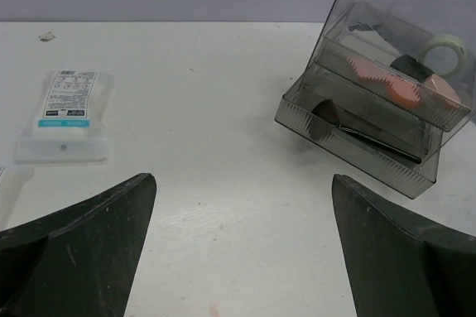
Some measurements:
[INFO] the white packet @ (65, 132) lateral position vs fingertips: left by 24.7 centimeters
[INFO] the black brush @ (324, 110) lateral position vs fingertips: right by 11.6 centimeters
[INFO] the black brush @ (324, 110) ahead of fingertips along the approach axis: 28.8 centimeters
